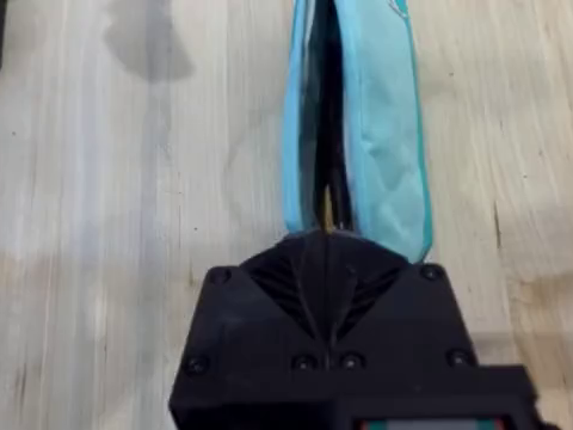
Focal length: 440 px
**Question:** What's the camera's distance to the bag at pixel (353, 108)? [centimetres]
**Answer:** It's roughly 20.8 centimetres from the lens.

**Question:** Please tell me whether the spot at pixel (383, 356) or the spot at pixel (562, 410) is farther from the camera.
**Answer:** Probably the spot at pixel (562, 410).

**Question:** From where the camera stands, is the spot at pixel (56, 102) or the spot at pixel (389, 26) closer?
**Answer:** I'd say the spot at pixel (389, 26).

